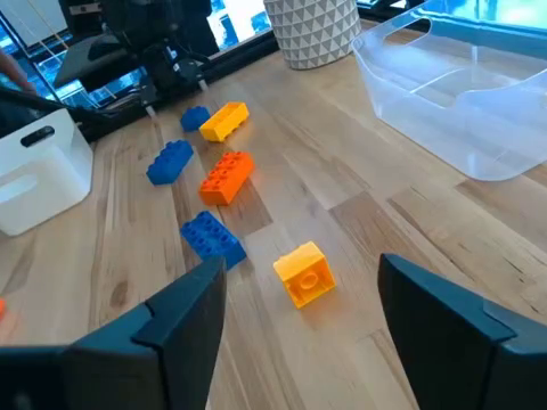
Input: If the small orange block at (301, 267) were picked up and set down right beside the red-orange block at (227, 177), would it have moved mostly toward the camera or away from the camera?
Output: away from the camera
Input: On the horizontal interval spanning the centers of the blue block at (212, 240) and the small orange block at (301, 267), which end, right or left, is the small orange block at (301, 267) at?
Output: right
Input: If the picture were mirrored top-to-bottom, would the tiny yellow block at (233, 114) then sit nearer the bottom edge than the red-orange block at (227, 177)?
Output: yes
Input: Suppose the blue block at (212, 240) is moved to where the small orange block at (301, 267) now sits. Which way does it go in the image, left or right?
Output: right
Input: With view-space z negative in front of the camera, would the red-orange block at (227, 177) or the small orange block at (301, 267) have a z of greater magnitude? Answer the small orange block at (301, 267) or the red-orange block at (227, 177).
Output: the red-orange block
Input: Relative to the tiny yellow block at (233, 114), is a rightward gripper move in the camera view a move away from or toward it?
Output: away from
